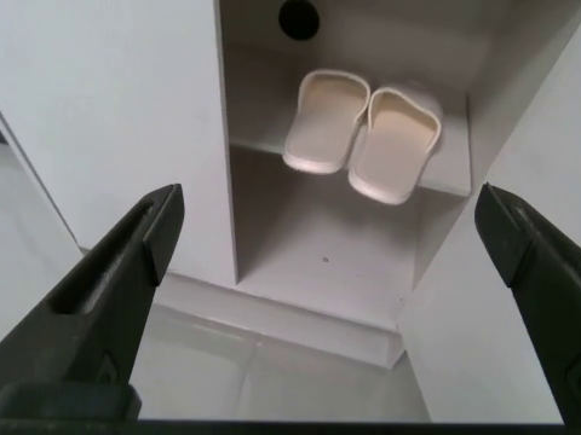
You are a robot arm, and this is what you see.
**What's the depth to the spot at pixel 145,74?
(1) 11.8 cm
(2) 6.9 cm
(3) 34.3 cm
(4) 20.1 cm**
3

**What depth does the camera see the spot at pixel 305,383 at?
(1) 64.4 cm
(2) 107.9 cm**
1

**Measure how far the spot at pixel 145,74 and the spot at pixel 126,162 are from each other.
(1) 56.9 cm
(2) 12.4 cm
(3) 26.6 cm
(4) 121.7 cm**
2

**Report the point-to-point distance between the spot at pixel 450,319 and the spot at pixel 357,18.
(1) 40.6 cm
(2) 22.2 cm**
1

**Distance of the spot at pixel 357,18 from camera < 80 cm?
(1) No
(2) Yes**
2

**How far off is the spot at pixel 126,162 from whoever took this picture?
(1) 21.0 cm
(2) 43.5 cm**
2

